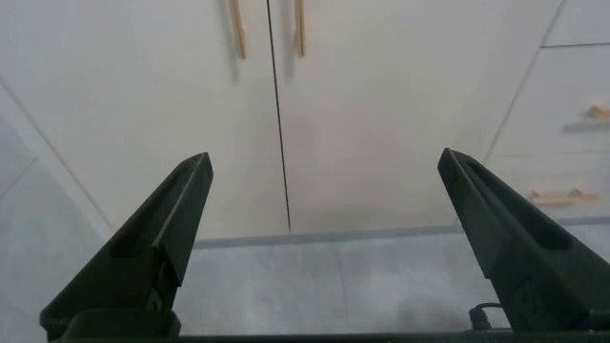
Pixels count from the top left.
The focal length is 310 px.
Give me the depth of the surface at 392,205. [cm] 73.3 cm
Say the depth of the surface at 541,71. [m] 0.508 m
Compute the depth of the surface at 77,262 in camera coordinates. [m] 0.651 m
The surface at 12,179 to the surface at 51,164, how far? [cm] 6.8 cm
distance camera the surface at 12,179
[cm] 50.9 cm
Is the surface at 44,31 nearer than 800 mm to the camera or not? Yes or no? Yes
